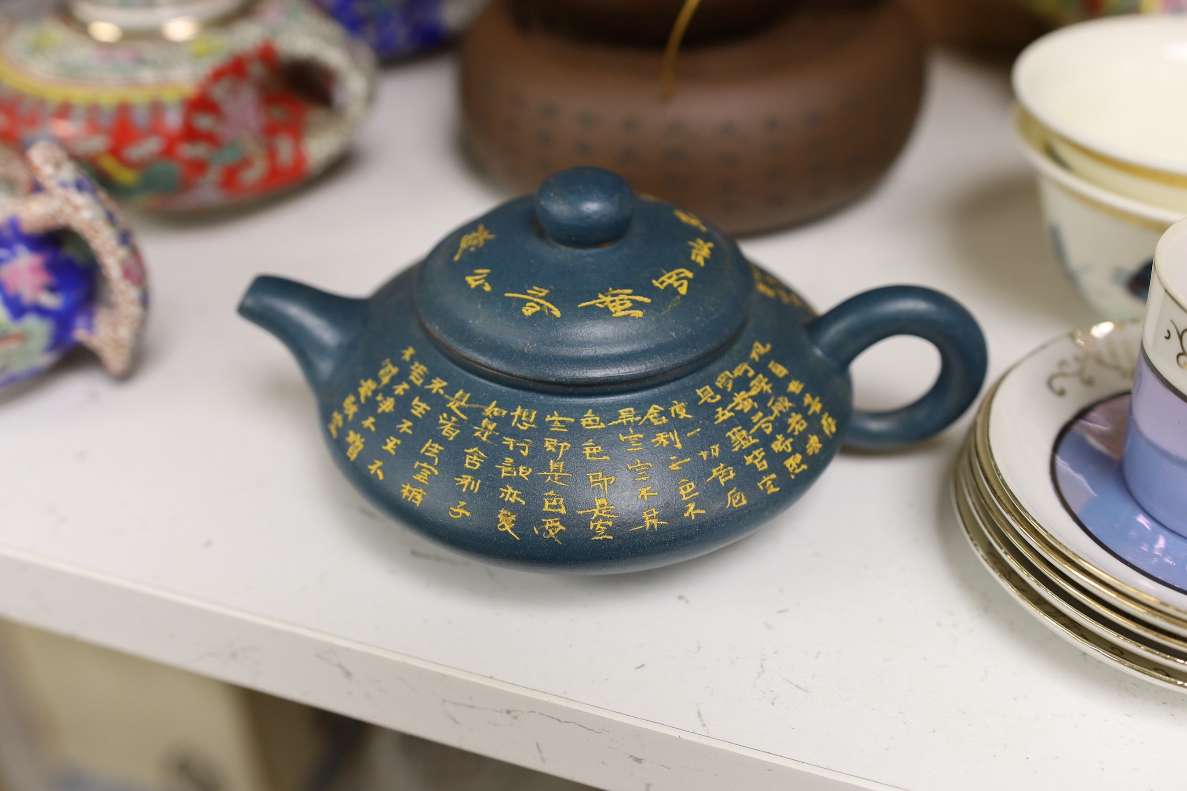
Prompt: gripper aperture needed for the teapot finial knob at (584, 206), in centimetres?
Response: Around 2.1 centimetres.

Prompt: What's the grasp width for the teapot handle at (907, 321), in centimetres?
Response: Around 3.9 centimetres.

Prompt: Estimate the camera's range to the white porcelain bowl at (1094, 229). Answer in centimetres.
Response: Around 37.8 centimetres.

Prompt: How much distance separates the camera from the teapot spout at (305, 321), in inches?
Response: Around 14.0 inches.

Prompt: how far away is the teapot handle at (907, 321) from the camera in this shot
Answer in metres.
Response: Around 0.340 metres.

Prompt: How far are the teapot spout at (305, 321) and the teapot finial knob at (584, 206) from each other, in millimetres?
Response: Around 78 millimetres.

